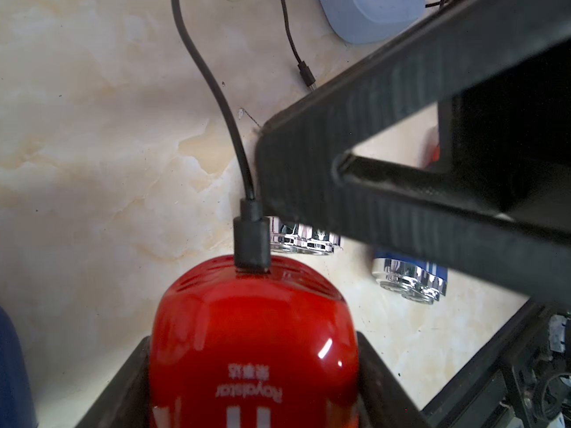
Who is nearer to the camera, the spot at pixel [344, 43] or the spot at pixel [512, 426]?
The spot at pixel [344, 43]
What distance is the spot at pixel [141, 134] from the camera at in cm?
15.4 cm
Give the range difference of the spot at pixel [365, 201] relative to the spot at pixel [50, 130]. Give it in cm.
-7.3 cm
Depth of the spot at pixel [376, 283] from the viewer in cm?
24.1 cm
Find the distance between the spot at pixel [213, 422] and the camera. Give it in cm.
6.5 cm
